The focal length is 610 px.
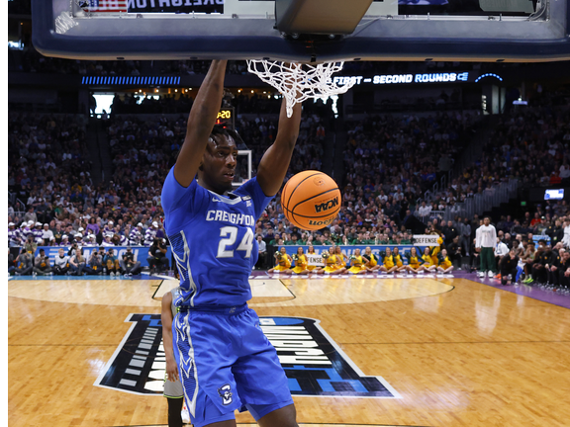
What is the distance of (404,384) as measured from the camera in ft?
19.7

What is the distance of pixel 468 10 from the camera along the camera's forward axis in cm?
286

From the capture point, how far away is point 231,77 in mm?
28509

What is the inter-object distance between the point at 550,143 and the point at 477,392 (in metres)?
20.4

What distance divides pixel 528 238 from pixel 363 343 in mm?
8397

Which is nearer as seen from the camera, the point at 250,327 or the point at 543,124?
the point at 250,327

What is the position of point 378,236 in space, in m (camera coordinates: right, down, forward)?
(2.74, 0.68, 17.80)

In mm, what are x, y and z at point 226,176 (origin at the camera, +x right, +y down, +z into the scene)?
(-286, -181, 2993)

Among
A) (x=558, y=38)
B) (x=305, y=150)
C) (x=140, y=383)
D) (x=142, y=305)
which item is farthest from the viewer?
(x=305, y=150)

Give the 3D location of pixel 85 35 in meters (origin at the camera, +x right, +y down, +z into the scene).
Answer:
(-0.86, -0.77, 2.69)

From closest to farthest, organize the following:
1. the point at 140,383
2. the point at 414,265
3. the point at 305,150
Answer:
the point at 140,383 → the point at 414,265 → the point at 305,150

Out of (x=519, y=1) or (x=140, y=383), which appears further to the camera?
(x=140, y=383)

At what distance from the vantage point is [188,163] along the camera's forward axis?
8.69 ft

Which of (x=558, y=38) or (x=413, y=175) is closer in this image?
(x=558, y=38)

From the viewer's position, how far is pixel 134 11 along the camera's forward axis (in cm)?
279

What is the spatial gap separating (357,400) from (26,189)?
70.3 ft

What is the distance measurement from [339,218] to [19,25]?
57.0 feet

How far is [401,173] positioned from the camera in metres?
25.2

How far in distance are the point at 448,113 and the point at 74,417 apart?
24989mm

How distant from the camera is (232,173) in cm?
305

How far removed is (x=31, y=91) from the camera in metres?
29.9

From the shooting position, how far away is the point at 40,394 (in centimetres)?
576

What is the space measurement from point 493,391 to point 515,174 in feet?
60.8
